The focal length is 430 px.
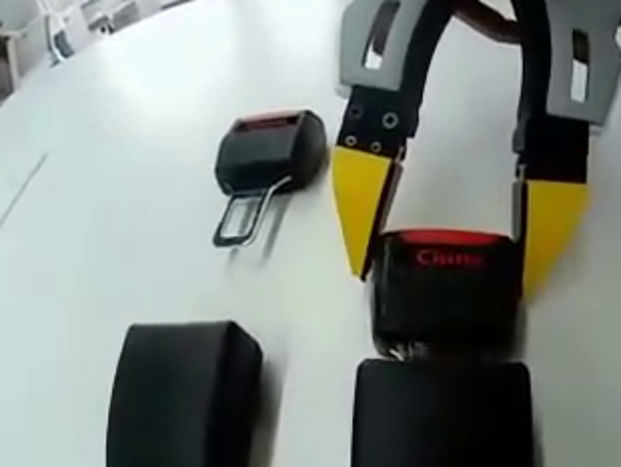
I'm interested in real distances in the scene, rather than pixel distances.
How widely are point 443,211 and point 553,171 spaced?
0.216 ft

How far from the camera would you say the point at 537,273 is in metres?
0.138

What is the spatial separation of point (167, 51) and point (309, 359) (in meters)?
0.440

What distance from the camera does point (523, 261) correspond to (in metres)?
0.139

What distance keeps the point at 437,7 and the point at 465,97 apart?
124mm

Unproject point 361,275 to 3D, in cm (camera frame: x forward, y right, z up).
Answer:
(16.4, 2.0, -1.6)

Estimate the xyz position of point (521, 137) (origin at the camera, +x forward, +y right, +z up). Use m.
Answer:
(0.134, 0.070, 0.037)

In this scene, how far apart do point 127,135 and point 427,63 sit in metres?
0.265

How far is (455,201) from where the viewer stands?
19.2 centimetres

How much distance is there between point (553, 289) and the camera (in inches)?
5.91

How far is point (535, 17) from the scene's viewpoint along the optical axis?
125mm

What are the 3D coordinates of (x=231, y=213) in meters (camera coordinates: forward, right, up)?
(0.214, -0.040, 0.011)

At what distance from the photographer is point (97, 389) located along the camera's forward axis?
175mm

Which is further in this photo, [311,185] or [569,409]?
[311,185]

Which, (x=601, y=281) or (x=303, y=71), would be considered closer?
(x=601, y=281)

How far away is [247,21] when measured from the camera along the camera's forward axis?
45.1cm

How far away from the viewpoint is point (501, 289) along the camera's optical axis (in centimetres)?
13.0

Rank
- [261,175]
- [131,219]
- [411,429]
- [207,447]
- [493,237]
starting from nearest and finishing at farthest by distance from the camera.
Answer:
[411,429] → [207,447] → [493,237] → [261,175] → [131,219]

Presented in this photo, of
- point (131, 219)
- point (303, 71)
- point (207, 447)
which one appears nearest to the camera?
point (207, 447)

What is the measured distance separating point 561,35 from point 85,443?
0.250 m

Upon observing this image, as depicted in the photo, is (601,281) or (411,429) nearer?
(411,429)

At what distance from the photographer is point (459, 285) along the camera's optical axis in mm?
133

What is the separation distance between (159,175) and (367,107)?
0.169 m
